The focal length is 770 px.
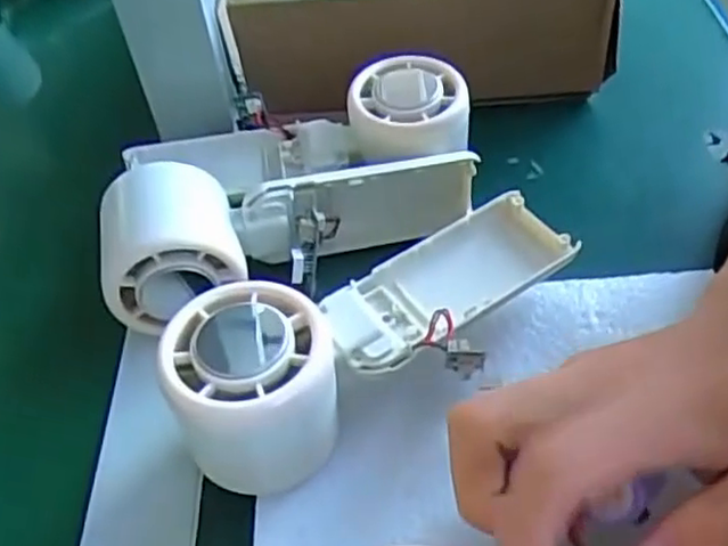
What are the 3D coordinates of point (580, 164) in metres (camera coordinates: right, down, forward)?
(0.113, -0.056, 0.393)

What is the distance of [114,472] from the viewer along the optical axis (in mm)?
294

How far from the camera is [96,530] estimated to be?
11.17 inches

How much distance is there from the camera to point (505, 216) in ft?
1.068

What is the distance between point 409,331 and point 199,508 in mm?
98

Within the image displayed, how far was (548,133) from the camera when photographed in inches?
16.06

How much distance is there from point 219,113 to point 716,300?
0.270 meters

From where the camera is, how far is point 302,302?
0.266 metres

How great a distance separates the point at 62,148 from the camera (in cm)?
62.9

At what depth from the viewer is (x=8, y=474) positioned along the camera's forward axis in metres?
0.630

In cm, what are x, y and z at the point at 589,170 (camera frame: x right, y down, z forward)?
(11.7, -5.3, 39.2)

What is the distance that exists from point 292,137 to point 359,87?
0.150 feet

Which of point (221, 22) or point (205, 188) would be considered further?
point (221, 22)

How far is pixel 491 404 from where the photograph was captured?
21.3 cm

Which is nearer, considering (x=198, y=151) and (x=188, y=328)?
(x=188, y=328)

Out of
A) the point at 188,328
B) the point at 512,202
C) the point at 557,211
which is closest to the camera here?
the point at 188,328

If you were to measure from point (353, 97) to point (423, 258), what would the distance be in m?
0.095

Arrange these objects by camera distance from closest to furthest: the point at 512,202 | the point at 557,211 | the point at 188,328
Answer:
the point at 188,328 → the point at 512,202 → the point at 557,211

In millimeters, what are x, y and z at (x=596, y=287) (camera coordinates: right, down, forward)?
(99, 6, 322)

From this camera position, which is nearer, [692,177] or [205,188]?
[205,188]

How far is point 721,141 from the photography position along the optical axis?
1.301ft

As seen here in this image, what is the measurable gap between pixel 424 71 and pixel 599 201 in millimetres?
110

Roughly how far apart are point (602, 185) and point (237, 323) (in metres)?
0.217
